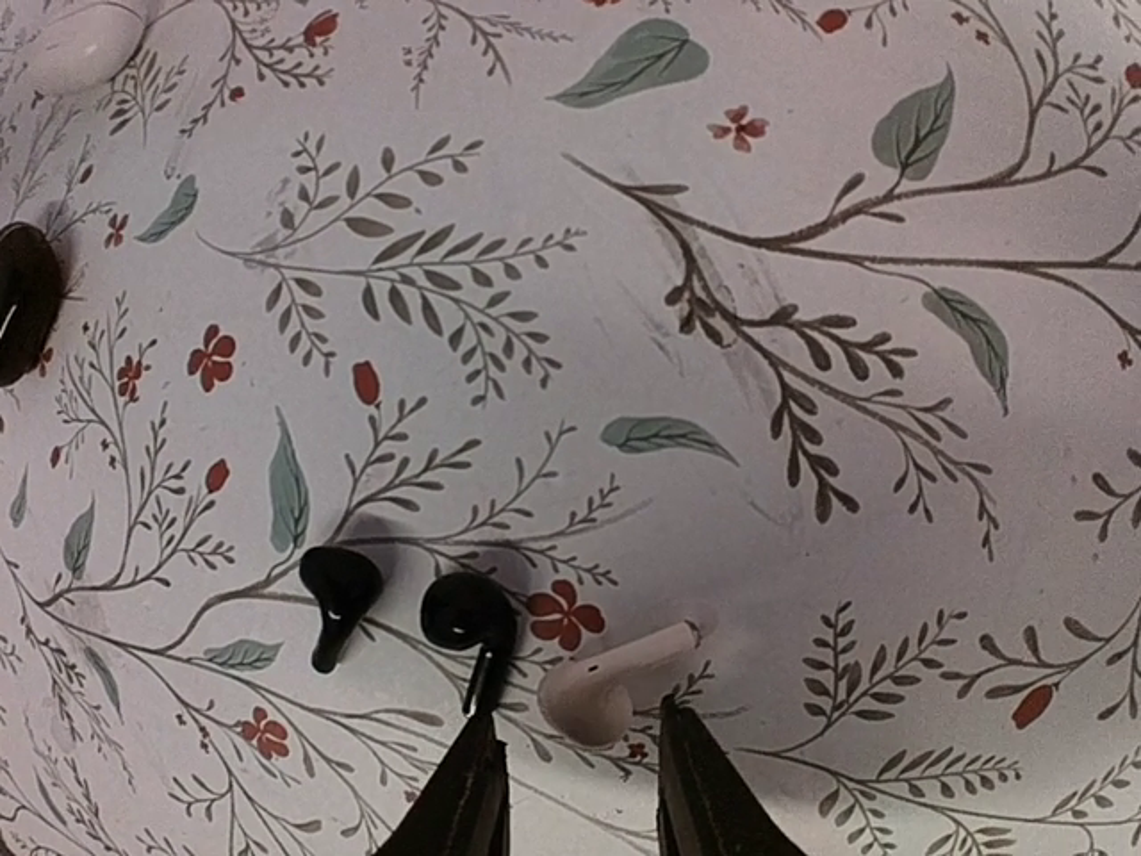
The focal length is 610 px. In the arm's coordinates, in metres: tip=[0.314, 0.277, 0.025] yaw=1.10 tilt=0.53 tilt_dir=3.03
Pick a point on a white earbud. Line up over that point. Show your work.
White earbud: at (607, 685)
Going straight down, the gripper lands at: (591, 711)
Gap right in the picture: about 0.003 m
Gap up in the picture: about 0.005 m
Picture right, in the arm's axes = (cos(yaw), sin(yaw)) = (cos(1.10), sin(1.10)) = (0.454, 0.891)
Picture up, in the arm's axes = (-sin(yaw), cos(yaw)) = (-0.891, 0.454)
Move = gap right * picture right + gap up * picture up = 0.003 * (0.454, 0.891) + 0.005 * (-0.891, 0.454) = (-0.003, 0.005) m
Target = tip + move = (0.314, 0.277) + (-0.003, 0.005) = (0.311, 0.282) m
Distance to move = sqrt((-0.003)^2 + 0.005^2) = 0.006 m
Lined up to begin with (within 0.02 m)? 0.006 < 0.02, so yes
